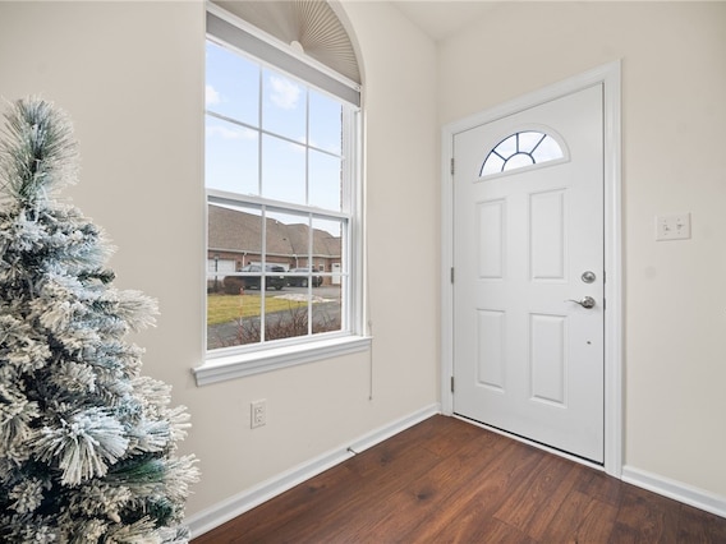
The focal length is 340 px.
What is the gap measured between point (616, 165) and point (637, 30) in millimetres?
671

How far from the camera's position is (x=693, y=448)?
58.5 inches

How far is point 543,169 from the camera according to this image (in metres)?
1.99

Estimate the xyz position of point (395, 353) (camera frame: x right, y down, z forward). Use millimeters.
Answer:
(221, 531, 2232)

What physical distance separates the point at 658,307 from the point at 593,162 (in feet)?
2.67

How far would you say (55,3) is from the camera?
115 cm

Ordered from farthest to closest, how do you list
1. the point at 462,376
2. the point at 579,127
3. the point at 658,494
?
1. the point at 462,376
2. the point at 579,127
3. the point at 658,494

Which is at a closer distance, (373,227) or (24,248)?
(24,248)

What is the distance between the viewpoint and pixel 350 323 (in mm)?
2092

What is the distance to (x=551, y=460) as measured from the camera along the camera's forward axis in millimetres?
1859

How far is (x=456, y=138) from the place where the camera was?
95.8 inches

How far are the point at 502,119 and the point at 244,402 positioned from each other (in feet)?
7.31

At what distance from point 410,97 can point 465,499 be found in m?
2.40

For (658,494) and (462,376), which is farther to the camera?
(462,376)

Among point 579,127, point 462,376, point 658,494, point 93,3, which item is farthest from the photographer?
point 462,376

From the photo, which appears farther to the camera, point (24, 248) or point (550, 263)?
point (550, 263)

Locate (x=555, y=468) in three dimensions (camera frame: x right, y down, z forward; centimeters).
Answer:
(104, 105, 178)

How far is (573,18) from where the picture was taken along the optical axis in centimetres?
187

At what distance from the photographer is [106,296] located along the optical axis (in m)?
0.73

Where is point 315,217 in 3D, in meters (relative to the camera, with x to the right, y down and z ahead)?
(-0.26, -0.30, 1.92)

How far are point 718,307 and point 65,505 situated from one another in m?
2.26

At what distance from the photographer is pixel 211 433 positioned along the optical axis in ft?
4.75

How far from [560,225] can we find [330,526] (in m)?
1.91
